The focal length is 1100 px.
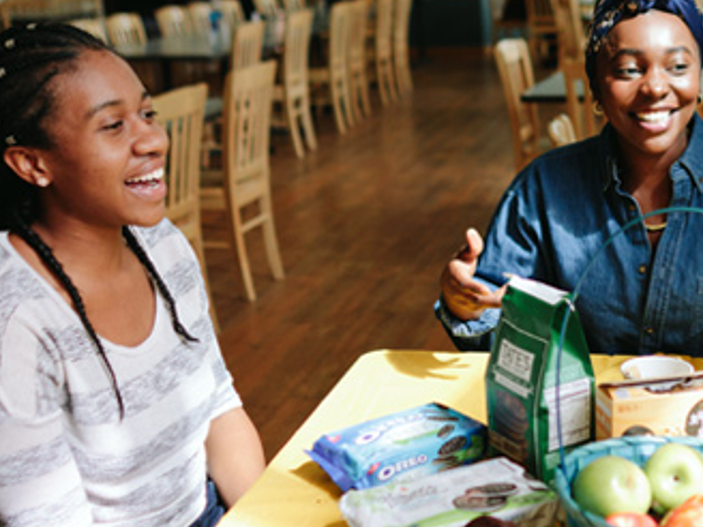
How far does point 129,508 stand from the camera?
152cm

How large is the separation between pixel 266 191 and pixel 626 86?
326 centimetres

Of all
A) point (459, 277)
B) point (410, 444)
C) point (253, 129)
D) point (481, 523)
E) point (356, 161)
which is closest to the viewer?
point (481, 523)

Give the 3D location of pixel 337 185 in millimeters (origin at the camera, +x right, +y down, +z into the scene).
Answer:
(-68, -455, 6555)

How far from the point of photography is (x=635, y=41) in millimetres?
1654

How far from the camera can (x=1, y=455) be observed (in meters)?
1.35

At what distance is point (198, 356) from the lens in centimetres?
163

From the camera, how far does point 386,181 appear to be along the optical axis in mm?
6578

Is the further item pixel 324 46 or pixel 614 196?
pixel 324 46

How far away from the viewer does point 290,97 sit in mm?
7411

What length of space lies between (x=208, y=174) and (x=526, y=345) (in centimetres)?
378

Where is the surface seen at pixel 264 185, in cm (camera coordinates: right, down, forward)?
(-35, -33, 476)

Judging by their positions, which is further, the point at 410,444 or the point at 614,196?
the point at 614,196

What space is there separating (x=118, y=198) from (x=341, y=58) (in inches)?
277

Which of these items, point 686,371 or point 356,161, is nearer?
point 686,371

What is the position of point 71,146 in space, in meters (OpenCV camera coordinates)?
(-0.34, -0.15, 1.46)

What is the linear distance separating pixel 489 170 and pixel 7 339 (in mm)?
5503

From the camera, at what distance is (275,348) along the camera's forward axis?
396cm

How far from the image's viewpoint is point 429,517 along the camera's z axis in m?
1.15

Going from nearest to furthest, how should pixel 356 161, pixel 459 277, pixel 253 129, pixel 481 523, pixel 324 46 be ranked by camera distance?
pixel 481 523, pixel 459 277, pixel 253 129, pixel 356 161, pixel 324 46

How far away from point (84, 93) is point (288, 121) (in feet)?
20.2

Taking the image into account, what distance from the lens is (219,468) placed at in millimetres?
1752

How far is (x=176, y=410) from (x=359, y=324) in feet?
8.46
